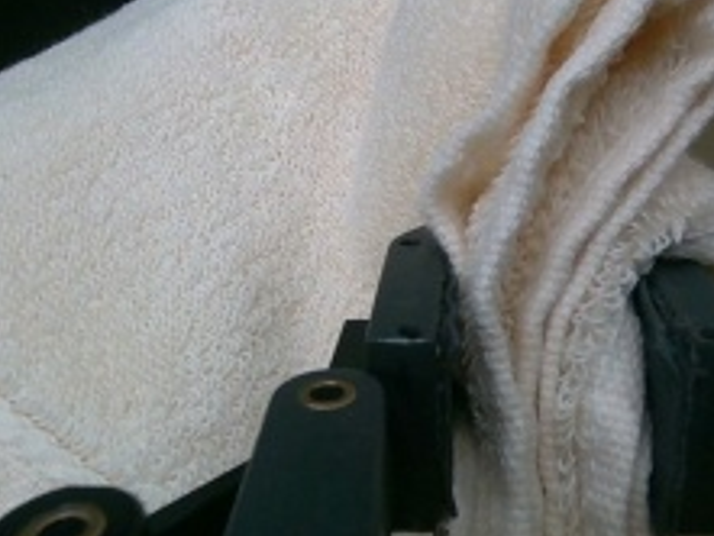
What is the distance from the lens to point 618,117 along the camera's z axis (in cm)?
7.6

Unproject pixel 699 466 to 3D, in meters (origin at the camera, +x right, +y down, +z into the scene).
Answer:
(0.036, 0.021, 0.069)

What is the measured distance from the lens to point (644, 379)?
2.96 inches

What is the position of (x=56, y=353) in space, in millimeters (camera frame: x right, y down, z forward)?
(-42, 12, 108)

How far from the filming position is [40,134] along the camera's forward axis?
5.27 inches

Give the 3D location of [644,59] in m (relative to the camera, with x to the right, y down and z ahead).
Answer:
(0.033, -0.024, 0.075)

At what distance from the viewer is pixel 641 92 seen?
76 mm

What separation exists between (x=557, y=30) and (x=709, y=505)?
0.054 m

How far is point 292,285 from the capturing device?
0.103 m

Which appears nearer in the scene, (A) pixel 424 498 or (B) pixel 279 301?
(A) pixel 424 498

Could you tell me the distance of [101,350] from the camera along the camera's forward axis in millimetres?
106

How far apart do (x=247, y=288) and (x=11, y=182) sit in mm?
53

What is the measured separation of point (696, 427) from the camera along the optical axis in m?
0.068

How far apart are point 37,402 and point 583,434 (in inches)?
2.96

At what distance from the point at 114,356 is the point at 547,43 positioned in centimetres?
7.3

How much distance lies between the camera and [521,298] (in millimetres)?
80

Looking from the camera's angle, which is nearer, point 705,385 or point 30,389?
point 705,385

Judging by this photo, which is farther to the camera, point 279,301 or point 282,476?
point 279,301

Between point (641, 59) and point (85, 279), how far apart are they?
8.4cm

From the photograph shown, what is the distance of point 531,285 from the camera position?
7.9 cm
